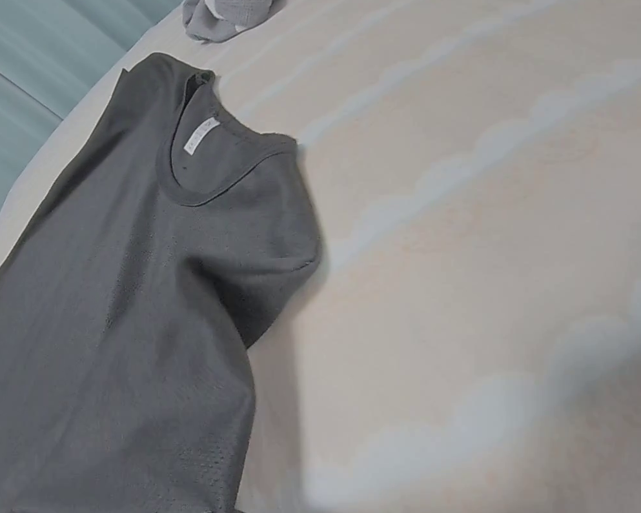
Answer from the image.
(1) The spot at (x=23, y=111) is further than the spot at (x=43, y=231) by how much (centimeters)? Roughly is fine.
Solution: 88 cm
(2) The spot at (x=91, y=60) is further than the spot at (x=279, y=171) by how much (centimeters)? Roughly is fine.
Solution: 104 cm
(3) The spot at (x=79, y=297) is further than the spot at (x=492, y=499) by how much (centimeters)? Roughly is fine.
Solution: 12 cm
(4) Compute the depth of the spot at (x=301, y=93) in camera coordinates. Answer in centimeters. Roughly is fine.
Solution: 21 cm
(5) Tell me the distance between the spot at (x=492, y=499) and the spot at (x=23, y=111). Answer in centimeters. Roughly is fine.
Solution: 199 cm
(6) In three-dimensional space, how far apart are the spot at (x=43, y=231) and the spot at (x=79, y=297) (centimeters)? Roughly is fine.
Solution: 22 cm
